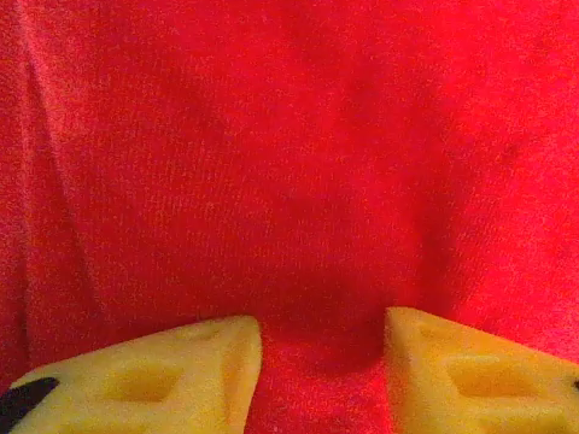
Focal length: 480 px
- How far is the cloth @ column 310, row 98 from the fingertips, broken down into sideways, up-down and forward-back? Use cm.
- left by 0.1 cm, up by 4.6 cm, forward by 0.7 cm
